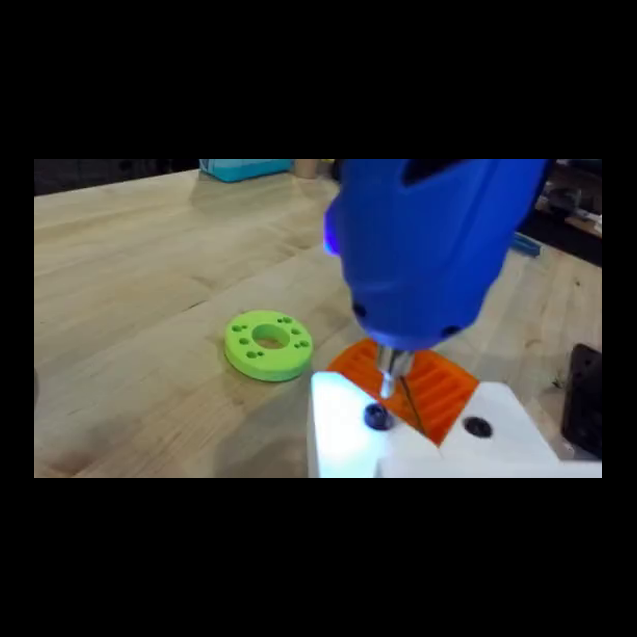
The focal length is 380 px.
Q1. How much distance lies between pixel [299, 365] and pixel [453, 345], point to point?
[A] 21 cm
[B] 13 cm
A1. A

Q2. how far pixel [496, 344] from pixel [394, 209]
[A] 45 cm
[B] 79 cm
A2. A

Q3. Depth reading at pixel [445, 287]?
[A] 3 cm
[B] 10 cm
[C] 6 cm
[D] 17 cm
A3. B

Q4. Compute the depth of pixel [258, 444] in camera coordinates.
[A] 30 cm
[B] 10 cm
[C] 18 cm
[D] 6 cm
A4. A

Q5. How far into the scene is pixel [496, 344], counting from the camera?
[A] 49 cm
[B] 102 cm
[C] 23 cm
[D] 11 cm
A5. A

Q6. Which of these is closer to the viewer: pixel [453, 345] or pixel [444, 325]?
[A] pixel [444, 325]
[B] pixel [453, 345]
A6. A

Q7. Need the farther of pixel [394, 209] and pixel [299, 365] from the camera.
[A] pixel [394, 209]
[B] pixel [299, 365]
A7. B

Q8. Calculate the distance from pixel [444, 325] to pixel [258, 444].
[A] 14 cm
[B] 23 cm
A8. B

